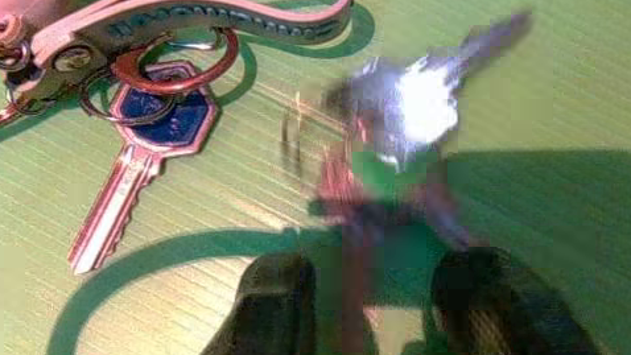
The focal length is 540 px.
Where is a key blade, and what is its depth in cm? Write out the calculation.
Position in the image: (135, 168)
Edge pixels: (76, 273), (146, 150)
Span in pixels = √((146 − 76)² + (273 − 150)²) = 142 px
Physical span ≈ 2.9 cm
Depth = focal length × physical span ÷ span in pixels = 540 × 2.9 ÷ 142 = 11.0 cm
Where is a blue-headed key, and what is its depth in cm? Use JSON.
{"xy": [176, 135], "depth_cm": 11.2}
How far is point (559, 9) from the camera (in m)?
0.12
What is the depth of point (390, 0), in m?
0.12
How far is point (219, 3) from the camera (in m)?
0.10
